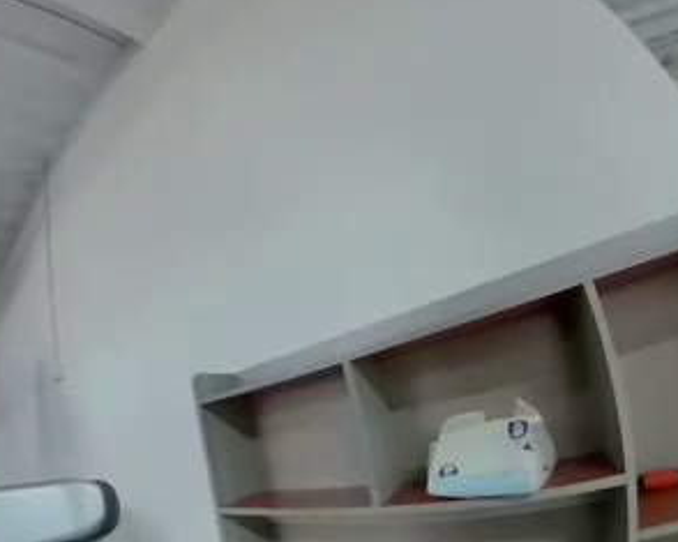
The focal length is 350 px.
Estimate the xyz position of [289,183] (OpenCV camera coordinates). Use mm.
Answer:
(-97, -187, 770)

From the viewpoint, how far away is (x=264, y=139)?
830 millimetres

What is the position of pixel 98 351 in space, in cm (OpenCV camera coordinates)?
(-81.2, 24.6, 98.2)

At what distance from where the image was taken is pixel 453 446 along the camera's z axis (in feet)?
1.42

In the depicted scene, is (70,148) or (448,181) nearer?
(448,181)

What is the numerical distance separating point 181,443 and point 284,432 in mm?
329

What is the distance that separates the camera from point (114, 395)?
89.7 centimetres

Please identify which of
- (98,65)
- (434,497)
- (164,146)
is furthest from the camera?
(98,65)

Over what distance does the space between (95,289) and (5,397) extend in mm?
1436

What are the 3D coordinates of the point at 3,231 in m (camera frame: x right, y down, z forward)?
(-2.102, -0.431, 1.645)

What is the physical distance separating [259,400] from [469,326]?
418 mm

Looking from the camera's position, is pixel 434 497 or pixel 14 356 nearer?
pixel 434 497

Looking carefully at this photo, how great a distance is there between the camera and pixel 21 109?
49.84 inches

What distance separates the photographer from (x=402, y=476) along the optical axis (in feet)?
1.66

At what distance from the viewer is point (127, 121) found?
117.5 centimetres

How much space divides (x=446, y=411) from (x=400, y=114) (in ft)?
1.71

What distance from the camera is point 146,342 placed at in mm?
875

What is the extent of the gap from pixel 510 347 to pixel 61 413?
1540 millimetres

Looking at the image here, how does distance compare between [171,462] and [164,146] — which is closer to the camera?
[171,462]

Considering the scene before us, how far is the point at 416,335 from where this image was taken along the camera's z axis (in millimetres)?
468

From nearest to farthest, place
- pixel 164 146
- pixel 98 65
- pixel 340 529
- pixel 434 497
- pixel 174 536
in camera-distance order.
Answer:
pixel 434 497 < pixel 340 529 < pixel 174 536 < pixel 164 146 < pixel 98 65

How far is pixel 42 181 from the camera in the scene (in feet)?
5.17

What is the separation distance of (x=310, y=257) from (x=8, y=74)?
1.69 meters
